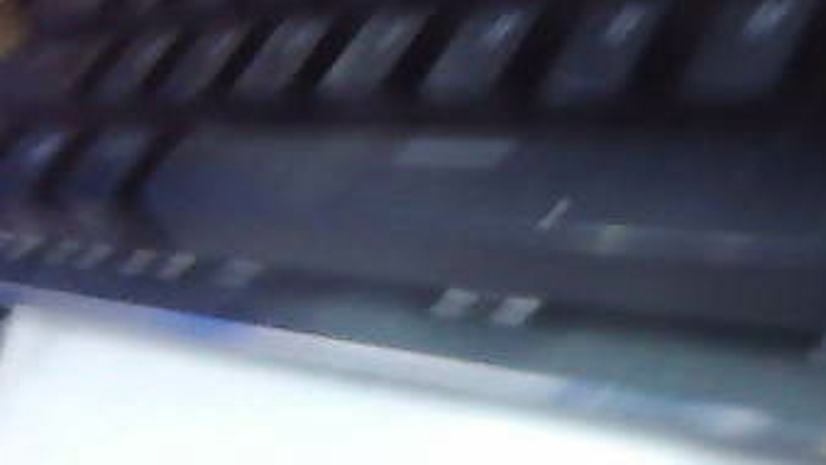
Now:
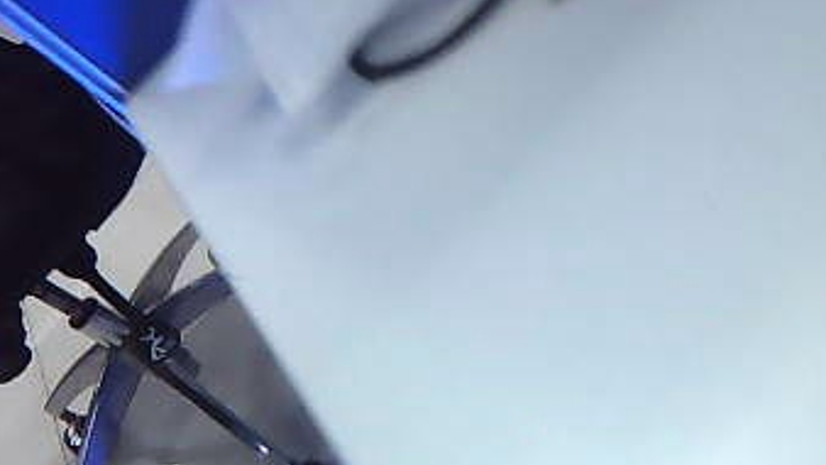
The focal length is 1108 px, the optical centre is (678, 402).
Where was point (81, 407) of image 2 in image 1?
out of view
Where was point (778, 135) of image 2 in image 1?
out of view
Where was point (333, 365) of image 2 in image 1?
out of view
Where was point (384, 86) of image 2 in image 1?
out of view
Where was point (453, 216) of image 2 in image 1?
out of view
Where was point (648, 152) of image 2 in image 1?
out of view
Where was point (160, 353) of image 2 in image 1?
out of view
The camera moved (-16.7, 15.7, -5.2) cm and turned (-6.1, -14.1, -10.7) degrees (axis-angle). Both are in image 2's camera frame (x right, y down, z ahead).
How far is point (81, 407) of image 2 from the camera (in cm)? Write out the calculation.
Match in image 1: out of view, so can't triangulate
Estimated depth ≈ 201.7 cm
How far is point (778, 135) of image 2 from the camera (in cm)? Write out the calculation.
Match in image 1: out of view, so can't triangulate
Estimated depth ≈ 25.1 cm
